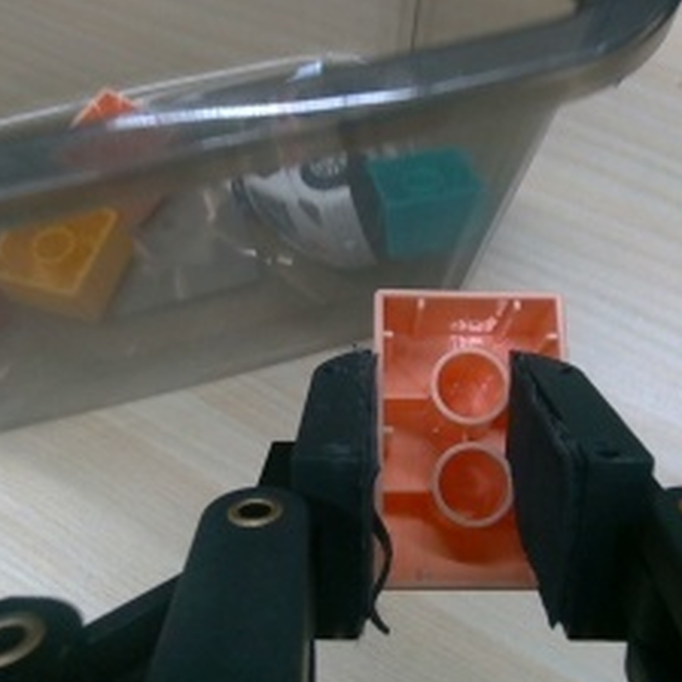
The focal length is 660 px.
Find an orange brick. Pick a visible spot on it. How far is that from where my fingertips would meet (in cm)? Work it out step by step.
Where the fingertips would meet: pixel (437, 400), depth ≈ 11.2 cm
Orange brick: pixel (470, 439), depth ≈ 11.2 cm
Ahead = object depth - fingertip depth = 11.2 - 11.2 = 0.0 cm
Right of the fingertips ≈ 0.6 cm
Down from the fingertips ≈ 0.7 cm
Straight-line distance = sqrt(ahead^2 + right^2 + down^2) = sqrt(0.0^2 + 0.6^2 + 0.7^2) = 0.9 cm
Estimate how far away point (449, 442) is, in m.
0.114
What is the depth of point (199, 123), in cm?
9.6
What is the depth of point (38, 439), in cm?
21.0
